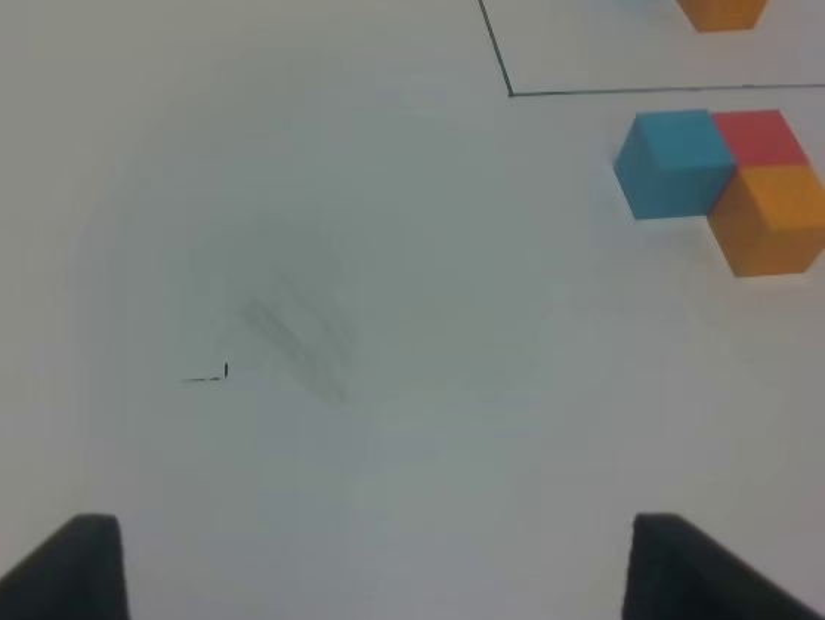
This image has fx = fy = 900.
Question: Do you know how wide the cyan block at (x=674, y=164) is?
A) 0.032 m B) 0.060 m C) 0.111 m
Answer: B) 0.060 m

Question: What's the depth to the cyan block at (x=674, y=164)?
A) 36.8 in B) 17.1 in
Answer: B) 17.1 in

